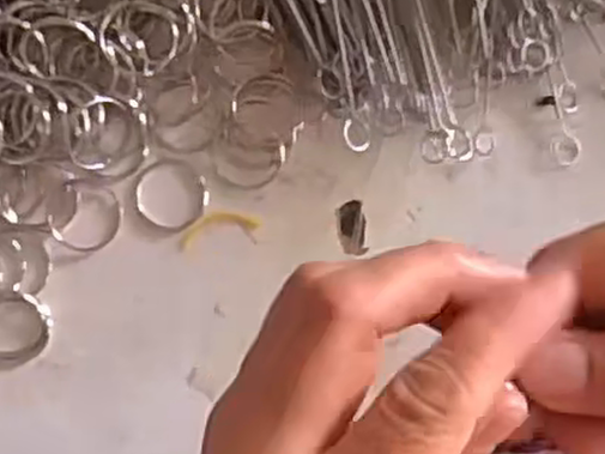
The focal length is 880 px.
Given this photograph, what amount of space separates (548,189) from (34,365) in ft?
0.61

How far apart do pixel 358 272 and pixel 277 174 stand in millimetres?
109

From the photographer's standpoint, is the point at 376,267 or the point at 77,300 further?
the point at 77,300

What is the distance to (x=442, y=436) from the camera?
179 millimetres

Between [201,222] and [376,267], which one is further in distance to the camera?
[201,222]

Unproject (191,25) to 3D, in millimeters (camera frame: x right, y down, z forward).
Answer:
(-36, -65, 284)

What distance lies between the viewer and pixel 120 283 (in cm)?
29.7

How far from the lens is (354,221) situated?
11.77 inches

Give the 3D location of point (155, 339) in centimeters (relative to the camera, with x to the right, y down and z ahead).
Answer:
(-5.0, 3.8, 29.7)

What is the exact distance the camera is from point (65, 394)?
300 mm

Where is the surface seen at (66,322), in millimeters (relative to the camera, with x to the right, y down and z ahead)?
(-80, 33, 299)

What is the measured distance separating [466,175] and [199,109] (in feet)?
0.30

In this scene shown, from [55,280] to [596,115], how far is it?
19.1 cm

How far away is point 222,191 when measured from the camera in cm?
29.8

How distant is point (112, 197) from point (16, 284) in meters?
0.04

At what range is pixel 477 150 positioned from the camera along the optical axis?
0.970ft

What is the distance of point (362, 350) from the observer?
19.0cm

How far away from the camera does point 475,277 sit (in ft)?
0.65

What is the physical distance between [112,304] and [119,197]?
0.120ft

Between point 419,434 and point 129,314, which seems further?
point 129,314

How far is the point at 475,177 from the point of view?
29.7 cm
